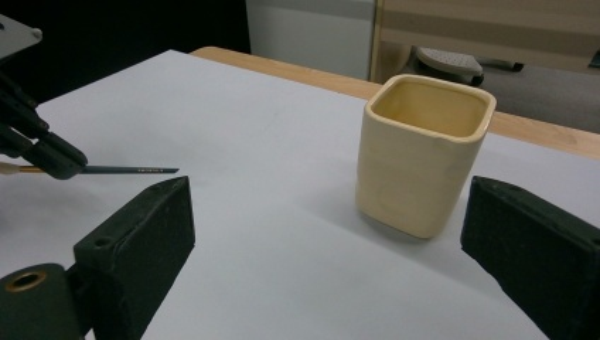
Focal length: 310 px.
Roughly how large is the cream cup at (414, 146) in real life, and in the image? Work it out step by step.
Real size ~ 13.0 cm
Edges: (383, 224), (441, 79)
Size in pixels = sqrt((441 - 383)**2 + (224 - 79)**2) = 156 px
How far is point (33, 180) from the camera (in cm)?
34.8
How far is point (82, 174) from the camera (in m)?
0.352
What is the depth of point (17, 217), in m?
0.307
